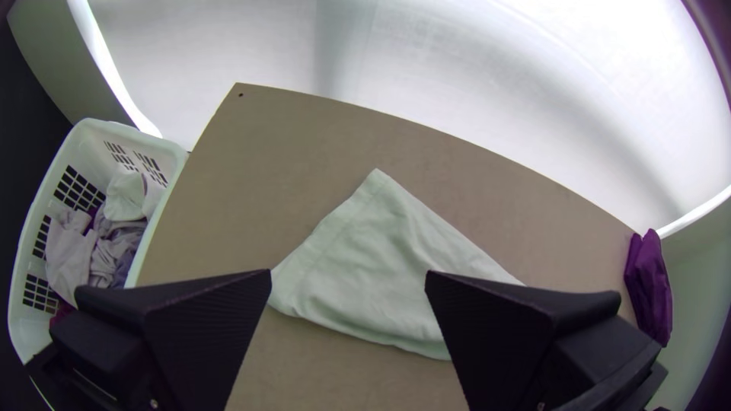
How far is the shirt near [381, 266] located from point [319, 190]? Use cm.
11.3 cm
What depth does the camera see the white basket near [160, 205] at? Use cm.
27.6 cm
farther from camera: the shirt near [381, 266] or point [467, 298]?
the shirt near [381, 266]
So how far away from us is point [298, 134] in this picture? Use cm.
33.1 cm
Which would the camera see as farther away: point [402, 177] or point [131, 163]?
point [131, 163]
